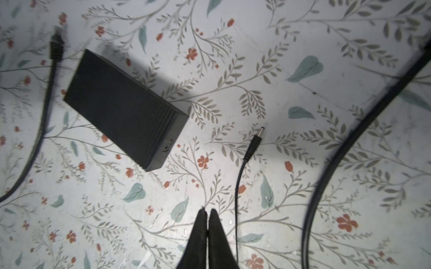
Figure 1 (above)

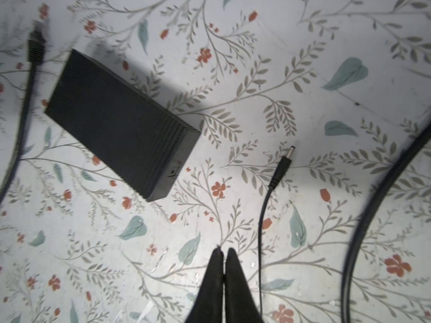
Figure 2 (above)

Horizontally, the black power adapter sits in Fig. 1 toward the left.
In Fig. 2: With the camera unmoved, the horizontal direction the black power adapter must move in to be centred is right.
